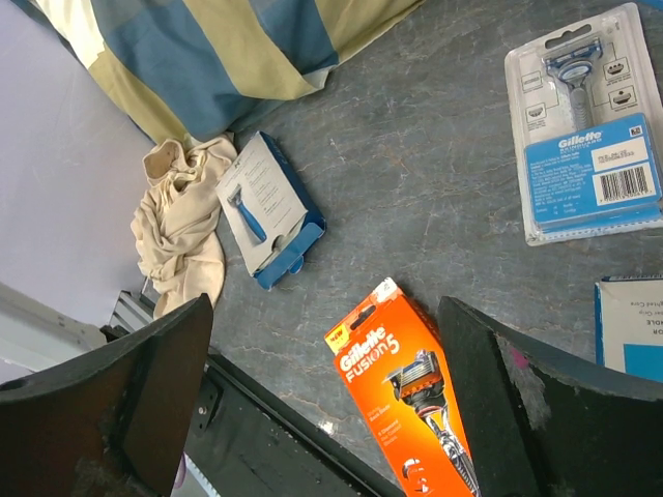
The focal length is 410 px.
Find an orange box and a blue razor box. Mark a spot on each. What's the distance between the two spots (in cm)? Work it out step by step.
Orange box: at (390, 362), depth ~ 36.5 cm
Blue razor box: at (593, 176), depth ~ 29.7 cm
Gap across the image ~ 21.0 cm
Depth gap = 36.5 - 29.7 = 6.8 cm
Total distance = sqrt(gap across the image**2 + depth gap**2) = sqrt(21.0**2 + 6.8**2) = 22.1 cm
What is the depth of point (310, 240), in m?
0.472
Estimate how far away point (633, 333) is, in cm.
25.1
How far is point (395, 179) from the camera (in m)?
0.443
